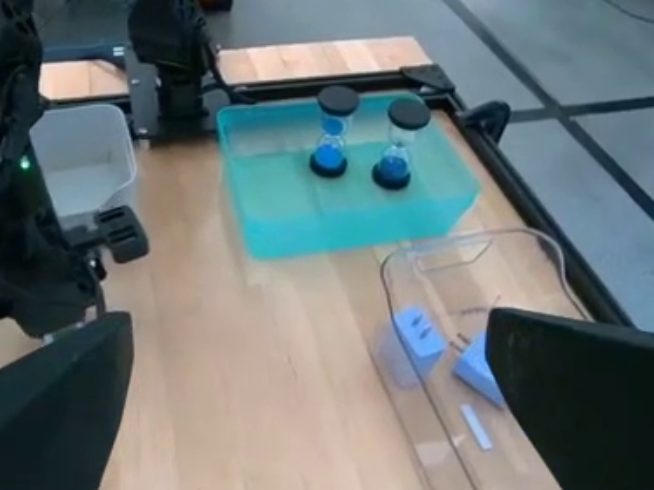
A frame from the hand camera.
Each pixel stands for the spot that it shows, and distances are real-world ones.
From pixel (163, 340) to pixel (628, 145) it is 88.5 inches.
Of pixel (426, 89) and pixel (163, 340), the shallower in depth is pixel (163, 340).
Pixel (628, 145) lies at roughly 90.1 inches from the camera.
